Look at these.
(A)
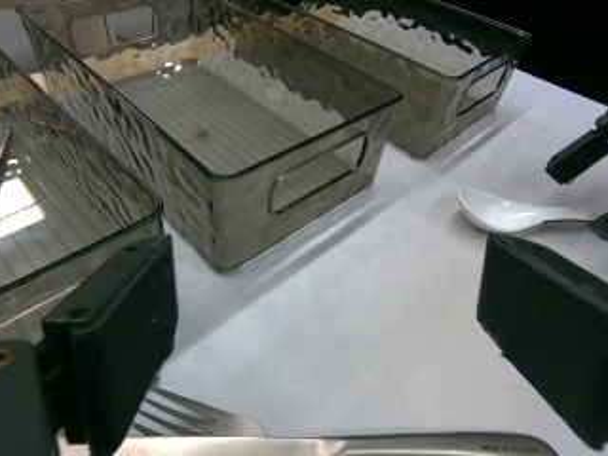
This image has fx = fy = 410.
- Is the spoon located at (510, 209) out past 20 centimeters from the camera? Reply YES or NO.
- YES
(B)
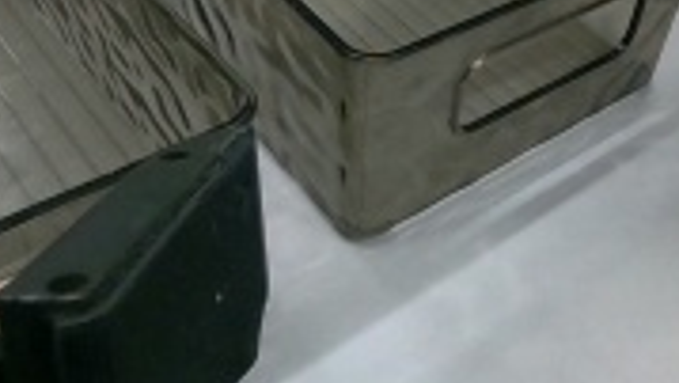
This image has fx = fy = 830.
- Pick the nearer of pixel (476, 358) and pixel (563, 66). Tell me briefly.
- Should be pixel (476, 358).
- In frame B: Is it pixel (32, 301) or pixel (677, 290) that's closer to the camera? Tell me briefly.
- Pixel (32, 301) is nearer.
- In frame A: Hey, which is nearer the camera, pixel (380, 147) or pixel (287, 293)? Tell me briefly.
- Pixel (287, 293) is closer.
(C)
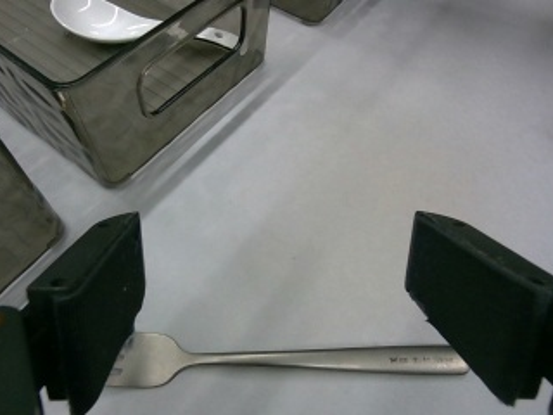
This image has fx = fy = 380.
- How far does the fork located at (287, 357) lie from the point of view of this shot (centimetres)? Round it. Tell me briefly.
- The depth is 17 centimeters.
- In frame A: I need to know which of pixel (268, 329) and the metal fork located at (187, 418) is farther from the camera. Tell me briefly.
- I'd go with pixel (268, 329).
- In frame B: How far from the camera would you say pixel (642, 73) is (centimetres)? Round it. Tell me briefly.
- Looks like 31 centimeters.
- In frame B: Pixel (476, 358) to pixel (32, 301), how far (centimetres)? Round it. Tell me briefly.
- About 19 centimeters apart.
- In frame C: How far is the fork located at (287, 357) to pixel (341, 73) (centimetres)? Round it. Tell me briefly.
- The distance is about 20 centimeters.
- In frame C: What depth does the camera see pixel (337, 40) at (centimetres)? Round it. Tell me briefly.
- Roughly 29 centimeters.
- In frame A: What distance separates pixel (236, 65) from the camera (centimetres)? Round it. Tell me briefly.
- Its depth is about 39 centimeters.
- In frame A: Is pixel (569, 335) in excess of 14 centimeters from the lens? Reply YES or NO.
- NO
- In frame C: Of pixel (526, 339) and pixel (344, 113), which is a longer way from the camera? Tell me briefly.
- pixel (344, 113)
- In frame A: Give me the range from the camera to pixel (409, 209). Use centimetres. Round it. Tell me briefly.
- About 31 centimeters.
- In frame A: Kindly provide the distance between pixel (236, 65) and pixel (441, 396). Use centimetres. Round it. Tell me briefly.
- About 33 centimeters apart.
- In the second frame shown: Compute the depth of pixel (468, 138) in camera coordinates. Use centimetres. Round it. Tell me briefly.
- About 26 centimeters from the camera.
